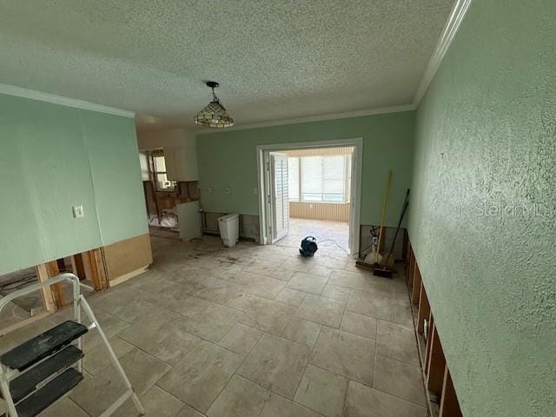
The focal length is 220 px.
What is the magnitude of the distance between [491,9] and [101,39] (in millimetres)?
2180

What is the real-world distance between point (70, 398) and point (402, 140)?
14.8 ft

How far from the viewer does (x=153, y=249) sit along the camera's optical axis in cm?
461

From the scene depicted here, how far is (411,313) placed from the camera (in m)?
2.42

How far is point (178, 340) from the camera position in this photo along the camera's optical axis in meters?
2.11

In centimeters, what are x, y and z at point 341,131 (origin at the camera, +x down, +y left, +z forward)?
(-128, -106, 367)

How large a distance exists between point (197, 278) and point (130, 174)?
1865 millimetres

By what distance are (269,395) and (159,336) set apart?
127cm

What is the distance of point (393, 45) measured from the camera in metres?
1.64

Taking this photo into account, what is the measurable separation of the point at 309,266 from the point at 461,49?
3.08 metres

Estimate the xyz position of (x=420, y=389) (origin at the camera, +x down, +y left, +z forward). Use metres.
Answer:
(1.31, -1.03, 1.59)

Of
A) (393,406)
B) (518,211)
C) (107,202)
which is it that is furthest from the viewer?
(107,202)

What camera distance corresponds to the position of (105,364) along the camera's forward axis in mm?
1876

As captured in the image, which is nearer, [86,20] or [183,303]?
[86,20]

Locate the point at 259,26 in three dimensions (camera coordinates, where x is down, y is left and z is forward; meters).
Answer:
(-1.15, 0.12, 1.39)

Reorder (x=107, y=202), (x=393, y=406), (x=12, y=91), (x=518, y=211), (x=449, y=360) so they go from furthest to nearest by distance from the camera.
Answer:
(x=107, y=202), (x=12, y=91), (x=393, y=406), (x=449, y=360), (x=518, y=211)

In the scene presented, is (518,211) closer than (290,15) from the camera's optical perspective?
Yes

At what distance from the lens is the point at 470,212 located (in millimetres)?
994

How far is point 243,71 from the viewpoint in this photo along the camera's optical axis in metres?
2.01

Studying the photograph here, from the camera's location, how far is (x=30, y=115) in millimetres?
2338

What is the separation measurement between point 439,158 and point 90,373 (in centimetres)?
323

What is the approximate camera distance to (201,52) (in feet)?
5.47

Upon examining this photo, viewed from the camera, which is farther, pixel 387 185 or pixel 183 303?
pixel 387 185
